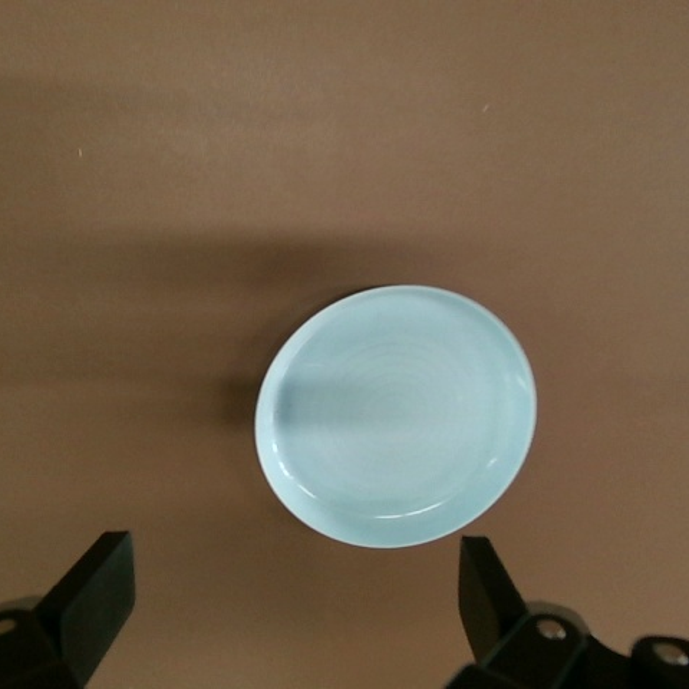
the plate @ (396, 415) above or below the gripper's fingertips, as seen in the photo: above
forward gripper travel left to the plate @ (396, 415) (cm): 21.1
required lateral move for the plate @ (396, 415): right
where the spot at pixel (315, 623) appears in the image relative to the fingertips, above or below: below
